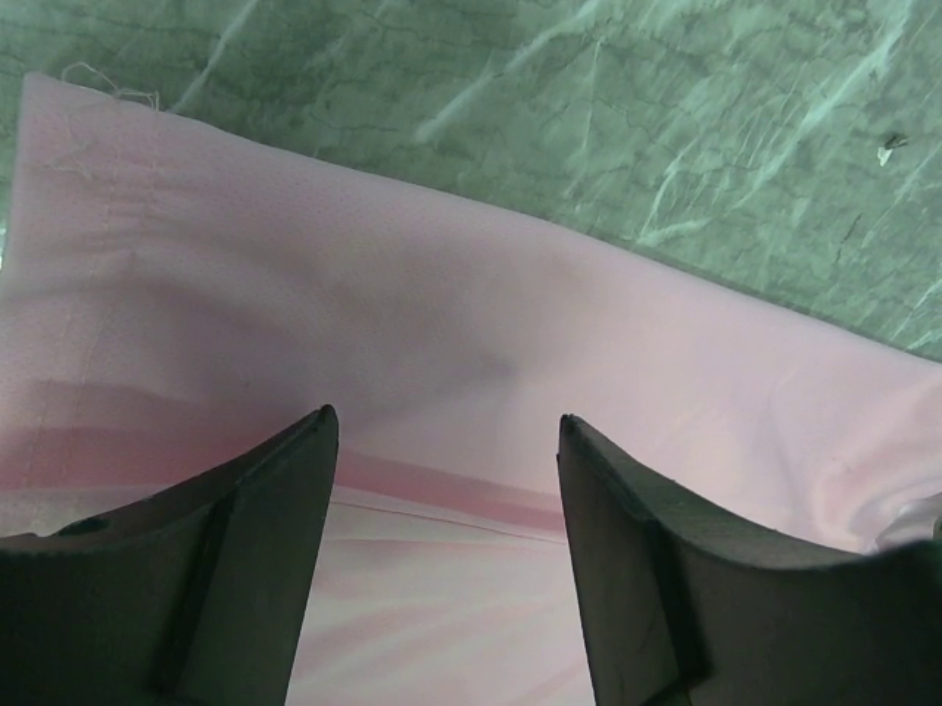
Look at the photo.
(1) How far forward is the pink cloth at [208, 286], measured from the fingertips along where the gripper points?
Solution: approximately 1.4 cm
(2) Does the pink cloth at [208, 286] lie left or right of the jaws?
Solution: left
